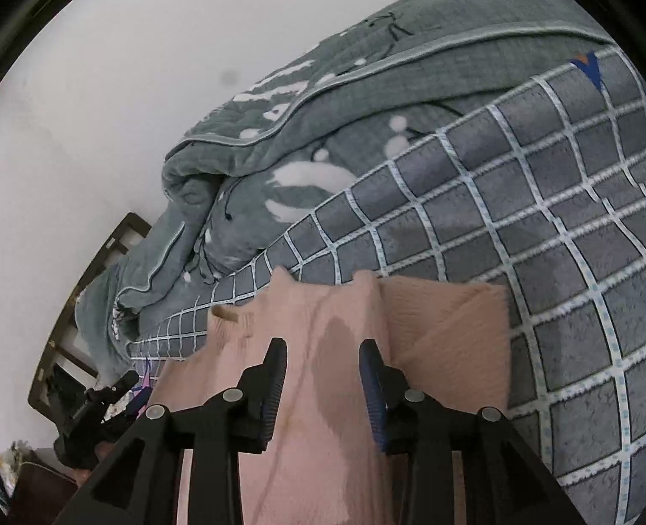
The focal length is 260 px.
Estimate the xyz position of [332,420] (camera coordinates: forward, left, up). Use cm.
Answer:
(12.5, -0.5, -8.7)

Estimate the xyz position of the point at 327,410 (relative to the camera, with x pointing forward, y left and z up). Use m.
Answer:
(0.132, -0.002, -0.084)

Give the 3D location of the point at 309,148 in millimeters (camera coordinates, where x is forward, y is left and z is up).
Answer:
(229, 12, 107)

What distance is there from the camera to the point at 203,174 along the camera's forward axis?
0.32 meters

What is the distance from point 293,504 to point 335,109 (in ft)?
0.94

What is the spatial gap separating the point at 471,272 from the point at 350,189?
0.11 metres

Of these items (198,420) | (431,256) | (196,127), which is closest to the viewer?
(198,420)

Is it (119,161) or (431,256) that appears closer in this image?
(431,256)

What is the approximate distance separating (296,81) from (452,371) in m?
0.36

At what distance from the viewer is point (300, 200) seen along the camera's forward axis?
0.795 ft

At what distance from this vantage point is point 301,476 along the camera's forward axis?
0.11 metres

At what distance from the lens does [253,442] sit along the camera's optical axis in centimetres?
6.3

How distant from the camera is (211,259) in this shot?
34.1 cm

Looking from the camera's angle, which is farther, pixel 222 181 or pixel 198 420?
pixel 222 181

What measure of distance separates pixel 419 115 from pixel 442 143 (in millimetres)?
43

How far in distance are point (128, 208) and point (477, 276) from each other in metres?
1.31

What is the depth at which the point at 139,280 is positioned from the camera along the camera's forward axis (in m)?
0.47

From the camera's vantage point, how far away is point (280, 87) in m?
0.31

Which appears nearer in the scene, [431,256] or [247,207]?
[431,256]

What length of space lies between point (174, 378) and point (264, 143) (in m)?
0.30

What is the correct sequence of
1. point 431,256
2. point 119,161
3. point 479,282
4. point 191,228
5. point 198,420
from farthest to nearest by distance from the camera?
point 119,161
point 191,228
point 431,256
point 479,282
point 198,420

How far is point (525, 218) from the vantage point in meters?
0.12

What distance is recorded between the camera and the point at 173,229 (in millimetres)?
391
